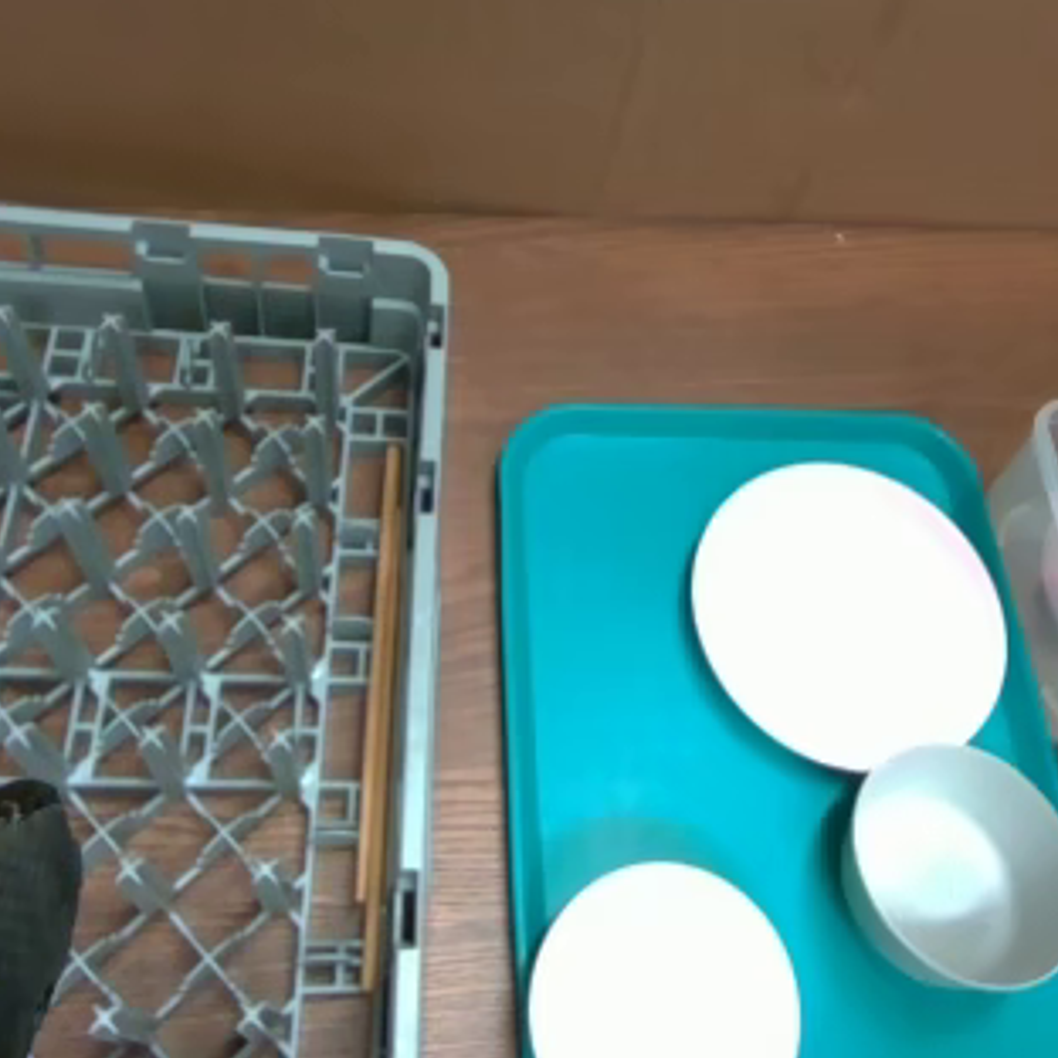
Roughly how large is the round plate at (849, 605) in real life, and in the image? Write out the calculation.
Actual size ≈ 17.1 cm
Opposite edges: (805, 465), (889, 755)
Size in pixels = √((889 − 805)² + (755 − 465)²) = 302 px
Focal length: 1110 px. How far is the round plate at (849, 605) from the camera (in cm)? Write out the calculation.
Depth = focal length × actual size ÷ size in pixels = 1110 × 17.1 ÷ 302 = 62.9 cm
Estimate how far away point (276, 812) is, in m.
0.523
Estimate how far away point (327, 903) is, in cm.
50.6
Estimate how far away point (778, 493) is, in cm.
65.0
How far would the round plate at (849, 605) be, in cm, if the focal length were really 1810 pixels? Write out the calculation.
Depth = focal length × actual size ÷ size in pixels = 1810 × 17.1 ÷ 302 = 102.5 cm
